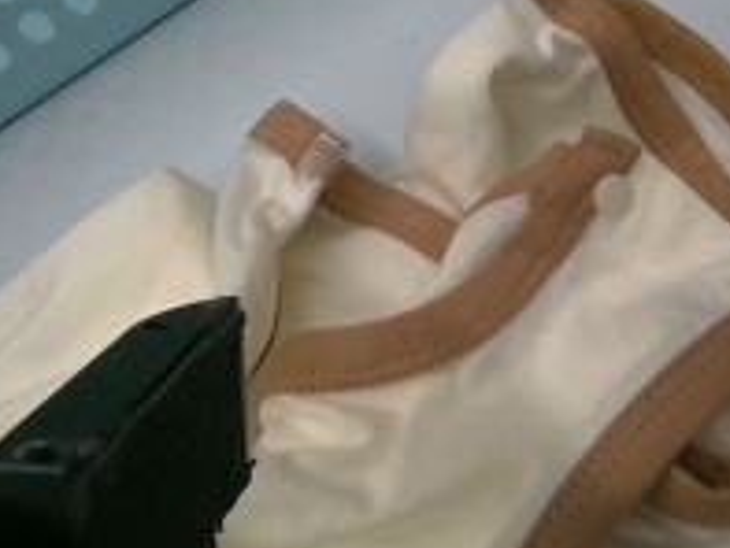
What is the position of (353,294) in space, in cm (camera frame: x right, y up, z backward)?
(-0.2, -0.5, -18.1)

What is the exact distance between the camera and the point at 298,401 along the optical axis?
15.5cm

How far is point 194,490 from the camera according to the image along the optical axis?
8.4 cm

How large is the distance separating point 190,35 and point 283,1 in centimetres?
3.1

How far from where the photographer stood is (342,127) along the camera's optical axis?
22.6 cm

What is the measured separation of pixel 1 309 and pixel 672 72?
6.42 inches

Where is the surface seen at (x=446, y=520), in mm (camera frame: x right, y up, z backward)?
(13, -39, -127)

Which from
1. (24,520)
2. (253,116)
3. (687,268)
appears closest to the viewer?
(24,520)

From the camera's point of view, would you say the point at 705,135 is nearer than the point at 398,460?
No

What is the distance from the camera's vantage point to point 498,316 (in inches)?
6.22

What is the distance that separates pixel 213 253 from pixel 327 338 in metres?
0.033

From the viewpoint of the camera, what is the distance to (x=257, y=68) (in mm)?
248

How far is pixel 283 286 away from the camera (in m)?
0.181

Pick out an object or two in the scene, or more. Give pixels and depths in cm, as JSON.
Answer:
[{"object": "brown straps", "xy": [516, 275], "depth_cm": 16.0}]

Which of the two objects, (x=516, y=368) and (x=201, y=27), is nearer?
(x=516, y=368)

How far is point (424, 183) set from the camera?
189mm

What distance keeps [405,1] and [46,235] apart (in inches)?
4.86

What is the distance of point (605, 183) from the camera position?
0.541 feet
